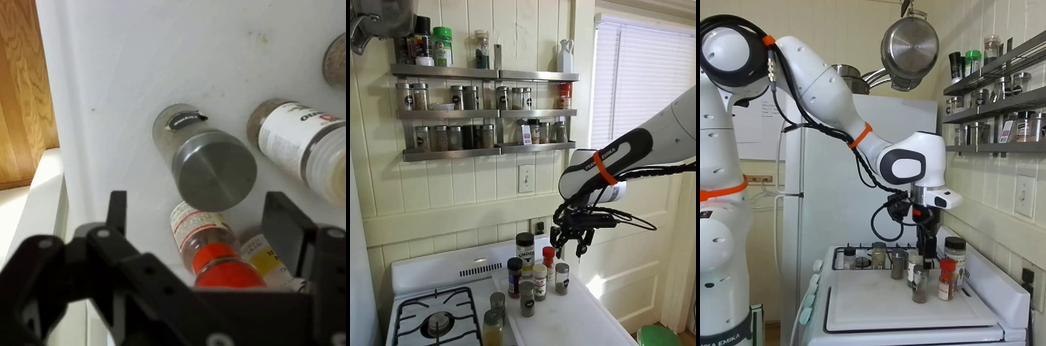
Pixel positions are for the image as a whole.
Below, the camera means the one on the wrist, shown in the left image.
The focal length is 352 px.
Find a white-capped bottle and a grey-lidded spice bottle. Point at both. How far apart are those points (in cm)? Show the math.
White-capped bottle: at (324, 148), depth ≈ 19.6 cm
Grey-lidded spice bottle: at (201, 156), depth ≈ 19.1 cm
Difference in the image plane ≈ 6.9 cm
Depth difference = 19.6 − 19.1 = 0.5 cm
Distance = √(difference in the image plane² + depth difference²) = √(6.9² + 0.5²) = 6.9 cm
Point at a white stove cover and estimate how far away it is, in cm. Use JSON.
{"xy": [108, 144], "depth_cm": 27.7}
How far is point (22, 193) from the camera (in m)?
1.25
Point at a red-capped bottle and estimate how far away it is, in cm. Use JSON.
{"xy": [229, 264], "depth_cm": 22.5}
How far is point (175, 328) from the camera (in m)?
0.07
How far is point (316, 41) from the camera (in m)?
0.26
